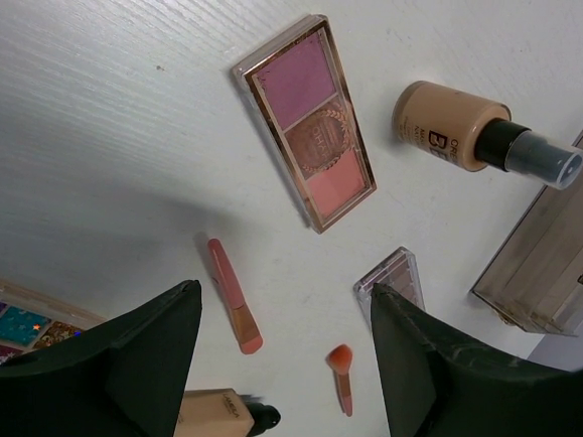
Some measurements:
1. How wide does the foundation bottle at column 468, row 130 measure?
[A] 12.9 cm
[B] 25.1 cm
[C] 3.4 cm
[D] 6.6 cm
C
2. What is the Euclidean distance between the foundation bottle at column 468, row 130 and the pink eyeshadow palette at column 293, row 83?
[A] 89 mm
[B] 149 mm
A
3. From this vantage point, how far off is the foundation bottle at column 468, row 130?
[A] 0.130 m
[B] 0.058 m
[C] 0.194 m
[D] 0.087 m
C
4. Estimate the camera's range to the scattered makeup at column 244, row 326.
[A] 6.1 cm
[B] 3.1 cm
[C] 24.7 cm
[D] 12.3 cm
C
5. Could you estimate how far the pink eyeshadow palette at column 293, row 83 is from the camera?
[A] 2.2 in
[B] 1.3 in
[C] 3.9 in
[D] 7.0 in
D
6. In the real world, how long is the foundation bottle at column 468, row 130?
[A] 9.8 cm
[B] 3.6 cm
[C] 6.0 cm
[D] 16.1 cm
A
